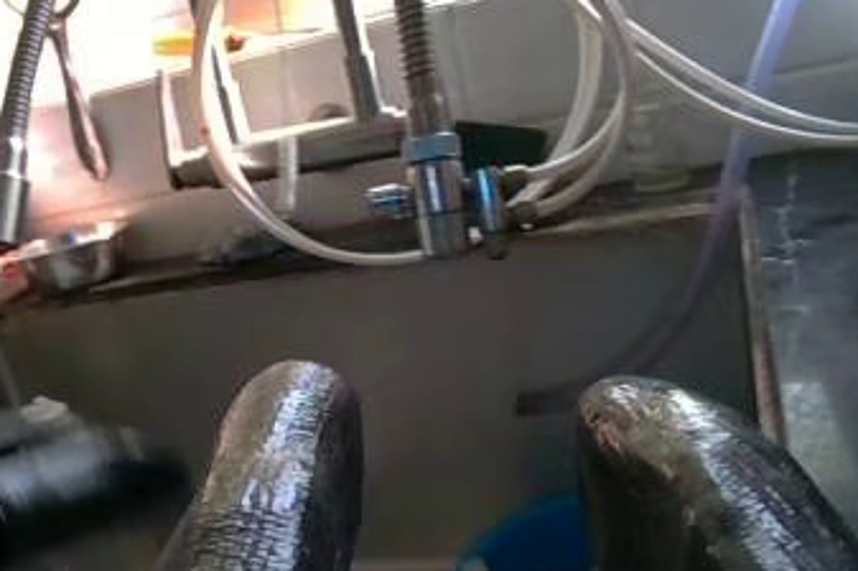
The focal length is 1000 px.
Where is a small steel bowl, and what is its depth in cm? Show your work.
Position in the image: (67, 261)
Edges: (25, 272), (119, 249)
Size in pixels = √((119 - 25)² + (272 - 249)²) = 97 px
Real size ≈ 7.3 cm
Depth = focal length × real size / size in pixels = 1000 × 7.3 / 97 = 75.3 cm
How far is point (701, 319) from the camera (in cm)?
55.8
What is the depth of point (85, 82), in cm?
74.4
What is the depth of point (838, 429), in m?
0.271
